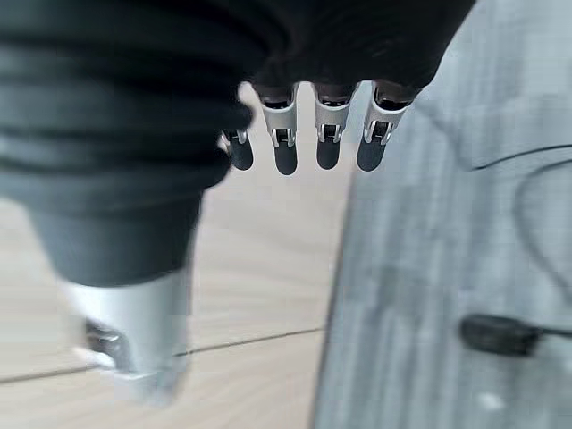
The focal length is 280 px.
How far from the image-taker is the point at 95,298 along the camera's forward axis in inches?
2.26

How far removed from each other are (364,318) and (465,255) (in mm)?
245

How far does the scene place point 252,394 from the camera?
426 millimetres

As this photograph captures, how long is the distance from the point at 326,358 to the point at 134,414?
490 mm

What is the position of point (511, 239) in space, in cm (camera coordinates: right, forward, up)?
(45.3, 53.5, -2.2)

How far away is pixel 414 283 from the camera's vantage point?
0.603 meters

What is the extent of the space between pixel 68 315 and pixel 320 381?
21.94 inches

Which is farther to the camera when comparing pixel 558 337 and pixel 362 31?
pixel 558 337

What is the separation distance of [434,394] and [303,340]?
272 millimetres

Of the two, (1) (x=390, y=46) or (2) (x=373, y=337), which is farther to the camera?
(2) (x=373, y=337)

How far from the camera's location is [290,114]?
5.62 inches

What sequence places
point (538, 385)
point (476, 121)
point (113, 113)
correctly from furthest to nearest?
1. point (476, 121)
2. point (538, 385)
3. point (113, 113)

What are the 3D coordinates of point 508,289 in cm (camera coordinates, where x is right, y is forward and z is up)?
(43.3, 51.9, -11.4)

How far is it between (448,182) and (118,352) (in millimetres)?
695

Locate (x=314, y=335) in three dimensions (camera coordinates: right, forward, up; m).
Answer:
(0.085, 0.579, -0.223)

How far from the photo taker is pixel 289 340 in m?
0.497

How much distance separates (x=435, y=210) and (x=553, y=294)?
0.242 meters

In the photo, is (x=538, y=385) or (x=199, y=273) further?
(x=538, y=385)

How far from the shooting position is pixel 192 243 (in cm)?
7.4

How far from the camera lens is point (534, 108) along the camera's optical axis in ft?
1.659

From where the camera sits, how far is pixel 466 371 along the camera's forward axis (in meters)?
0.522

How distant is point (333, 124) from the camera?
0.154 meters

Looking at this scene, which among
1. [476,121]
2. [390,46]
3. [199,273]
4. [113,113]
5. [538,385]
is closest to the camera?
[113,113]
